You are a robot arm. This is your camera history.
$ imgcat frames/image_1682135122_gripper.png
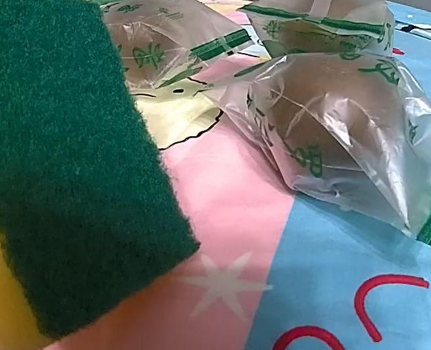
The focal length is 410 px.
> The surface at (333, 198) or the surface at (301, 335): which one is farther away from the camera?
The surface at (333, 198)
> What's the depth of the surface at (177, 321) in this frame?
115 mm
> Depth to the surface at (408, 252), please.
134 mm
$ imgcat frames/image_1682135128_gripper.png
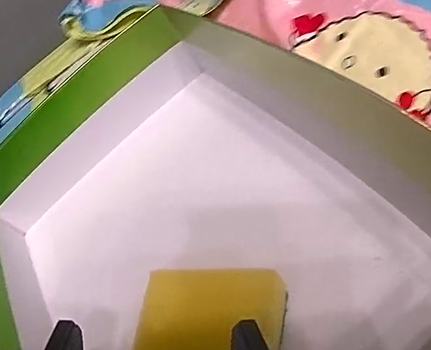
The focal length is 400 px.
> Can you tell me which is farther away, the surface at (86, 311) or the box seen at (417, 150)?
The surface at (86, 311)
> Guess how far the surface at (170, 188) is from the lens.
255 mm
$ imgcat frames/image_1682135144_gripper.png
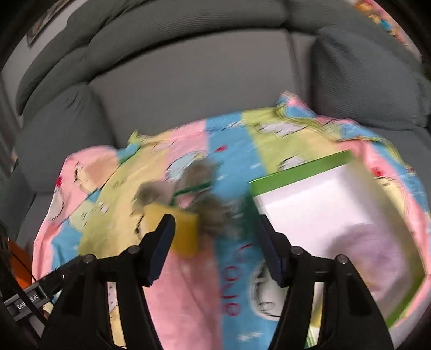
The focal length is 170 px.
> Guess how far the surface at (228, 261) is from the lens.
211 mm
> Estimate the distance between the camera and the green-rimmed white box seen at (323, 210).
227 mm
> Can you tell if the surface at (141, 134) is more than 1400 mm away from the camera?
No
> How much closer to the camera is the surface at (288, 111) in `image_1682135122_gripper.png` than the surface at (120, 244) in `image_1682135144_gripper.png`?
128 mm
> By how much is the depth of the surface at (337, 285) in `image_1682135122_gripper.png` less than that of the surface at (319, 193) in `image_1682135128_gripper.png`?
83 mm
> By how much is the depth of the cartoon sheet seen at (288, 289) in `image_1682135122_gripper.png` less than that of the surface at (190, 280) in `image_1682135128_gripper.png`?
56 mm
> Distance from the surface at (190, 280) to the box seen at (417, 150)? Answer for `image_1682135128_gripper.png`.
114 mm
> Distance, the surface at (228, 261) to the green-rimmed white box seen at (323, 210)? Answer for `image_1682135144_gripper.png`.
171 mm
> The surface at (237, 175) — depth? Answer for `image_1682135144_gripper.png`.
331 mm
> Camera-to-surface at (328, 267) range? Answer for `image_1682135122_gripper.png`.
130 mm
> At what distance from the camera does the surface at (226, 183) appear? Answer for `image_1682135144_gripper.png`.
321 mm
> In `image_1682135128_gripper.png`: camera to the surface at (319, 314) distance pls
170 mm
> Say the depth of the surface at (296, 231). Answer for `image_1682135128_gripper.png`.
200 mm
